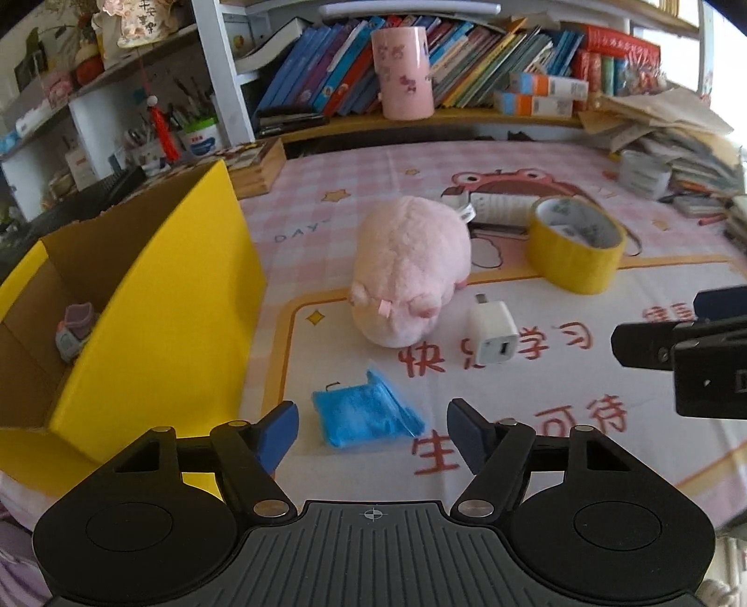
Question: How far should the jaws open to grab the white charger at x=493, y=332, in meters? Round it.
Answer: about 0.03 m

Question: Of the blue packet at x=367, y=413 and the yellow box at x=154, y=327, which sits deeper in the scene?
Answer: the blue packet

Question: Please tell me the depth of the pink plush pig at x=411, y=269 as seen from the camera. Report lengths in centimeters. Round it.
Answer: about 19 cm

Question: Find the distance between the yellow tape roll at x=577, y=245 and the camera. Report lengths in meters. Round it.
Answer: about 0.22 m

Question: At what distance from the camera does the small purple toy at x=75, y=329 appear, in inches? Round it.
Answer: about 9 in

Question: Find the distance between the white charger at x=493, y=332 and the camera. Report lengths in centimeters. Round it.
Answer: about 19 cm

